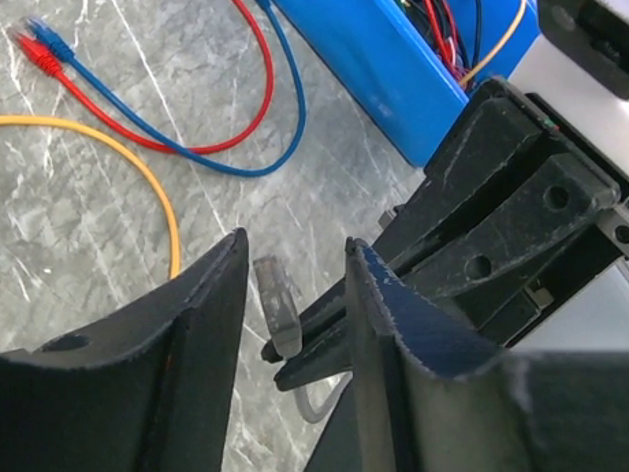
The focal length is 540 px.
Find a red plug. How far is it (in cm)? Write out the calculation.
Position in the image: (34, 51)
Opposite edges: (15, 31), (59, 75)
Apparent size = sqrt((59 - 15)^2 + (75 - 31)^2) = 62 px
Real size: about 4.5 cm
Depth = focal length * real size / apparent size = 540 * 4.5 / 62 = 39.2 cm
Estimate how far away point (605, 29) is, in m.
0.151
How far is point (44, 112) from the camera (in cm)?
39.1
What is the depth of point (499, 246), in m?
0.173
